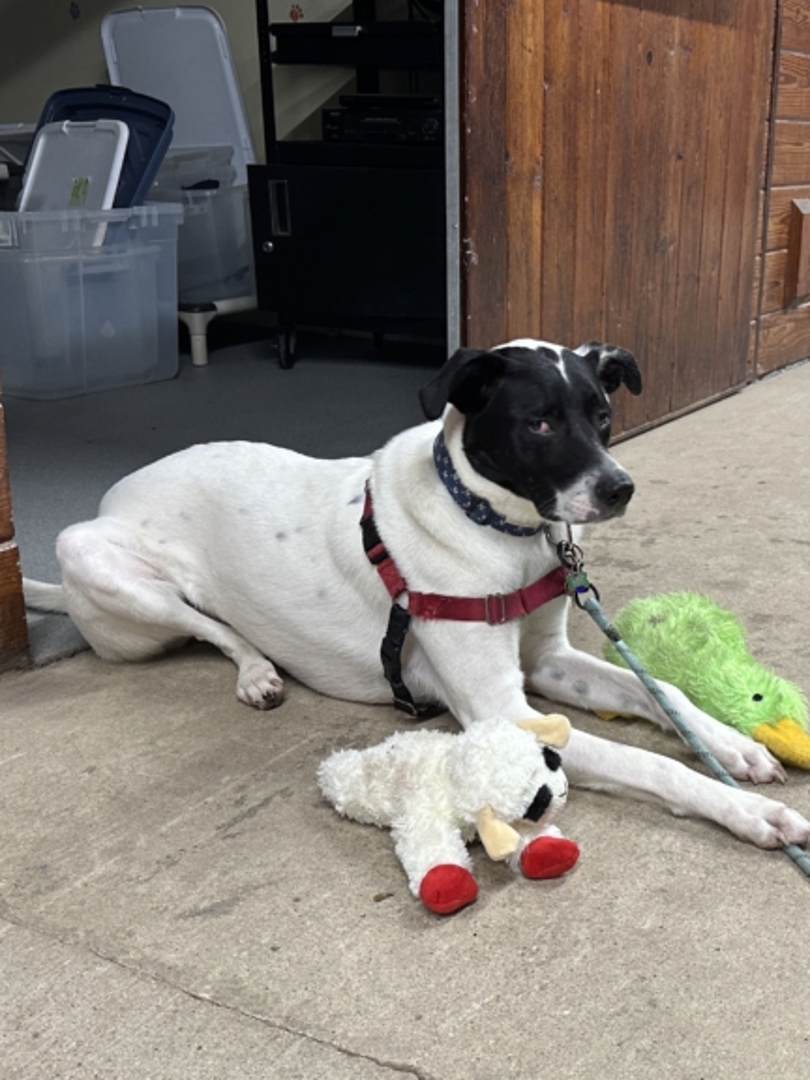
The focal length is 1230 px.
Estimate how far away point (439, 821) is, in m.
1.612
